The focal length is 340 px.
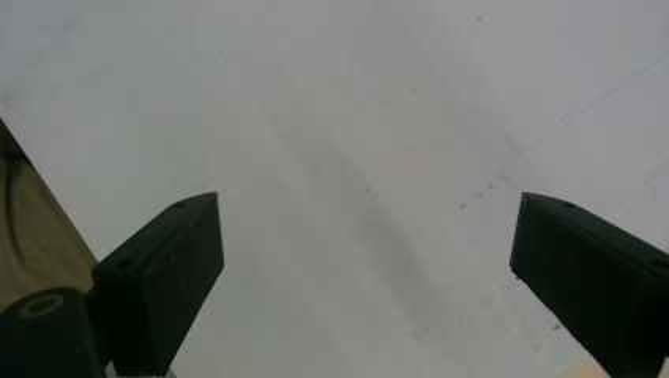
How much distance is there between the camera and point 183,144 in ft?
0.69

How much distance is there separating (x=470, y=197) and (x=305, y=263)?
0.349 ft

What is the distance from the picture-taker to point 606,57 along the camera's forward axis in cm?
19.7

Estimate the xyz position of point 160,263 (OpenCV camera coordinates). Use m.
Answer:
(-0.033, 0.014, 0.065)

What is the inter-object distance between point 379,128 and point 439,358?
0.466 feet

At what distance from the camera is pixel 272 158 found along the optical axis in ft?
0.69

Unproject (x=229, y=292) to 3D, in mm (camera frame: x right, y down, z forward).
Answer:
(-64, 64, 211)

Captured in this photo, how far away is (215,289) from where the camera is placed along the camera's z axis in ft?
0.69

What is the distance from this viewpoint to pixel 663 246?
7.72 inches

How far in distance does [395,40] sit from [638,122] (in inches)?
5.84

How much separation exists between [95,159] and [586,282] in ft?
0.83

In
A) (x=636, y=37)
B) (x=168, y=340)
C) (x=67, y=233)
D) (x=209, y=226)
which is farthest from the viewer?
(x=67, y=233)

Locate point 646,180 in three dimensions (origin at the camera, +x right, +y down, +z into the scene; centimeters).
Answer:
(18.0, -0.5, 19.7)

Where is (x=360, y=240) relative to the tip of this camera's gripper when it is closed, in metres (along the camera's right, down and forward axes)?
(0.007, 0.025, 0.094)

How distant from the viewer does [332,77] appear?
0.21 metres

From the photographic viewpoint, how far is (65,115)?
0.22 m

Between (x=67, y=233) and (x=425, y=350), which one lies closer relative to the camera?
(x=425, y=350)

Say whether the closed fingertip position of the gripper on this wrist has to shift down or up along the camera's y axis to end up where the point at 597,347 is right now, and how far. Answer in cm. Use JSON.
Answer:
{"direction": "down", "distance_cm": 2.6}

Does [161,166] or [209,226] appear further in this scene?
[161,166]

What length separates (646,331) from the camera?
0.06m

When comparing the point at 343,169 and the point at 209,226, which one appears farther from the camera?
the point at 343,169

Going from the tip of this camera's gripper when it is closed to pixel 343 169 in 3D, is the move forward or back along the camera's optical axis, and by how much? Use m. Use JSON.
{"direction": "forward", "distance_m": 0.094}

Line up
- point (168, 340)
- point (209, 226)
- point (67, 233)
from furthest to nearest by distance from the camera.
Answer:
point (67, 233), point (209, 226), point (168, 340)

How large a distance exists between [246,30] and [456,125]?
13.9cm

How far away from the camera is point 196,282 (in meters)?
0.08

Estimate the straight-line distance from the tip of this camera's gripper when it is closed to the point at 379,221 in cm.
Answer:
9.6

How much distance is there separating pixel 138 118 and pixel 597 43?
0.28 meters
